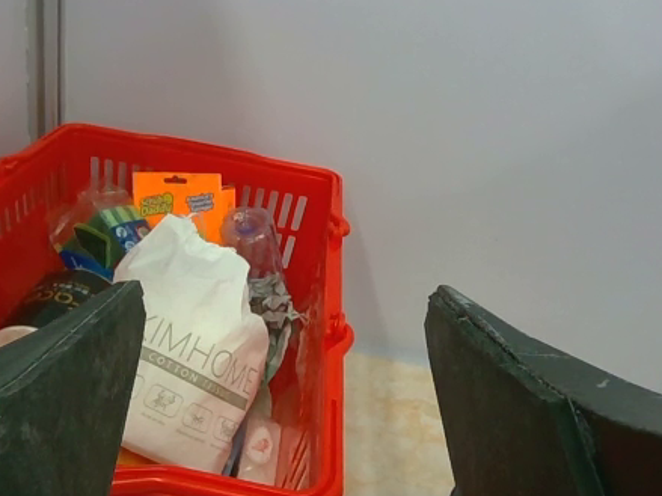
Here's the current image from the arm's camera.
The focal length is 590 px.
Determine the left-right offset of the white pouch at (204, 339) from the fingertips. left 52 millimetres
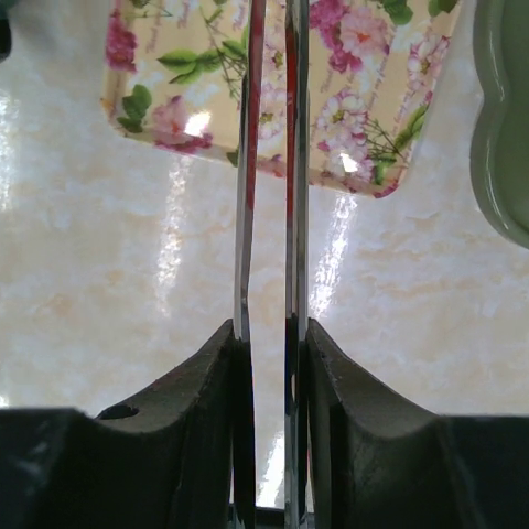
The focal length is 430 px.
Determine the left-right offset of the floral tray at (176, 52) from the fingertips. left 66 millimetres
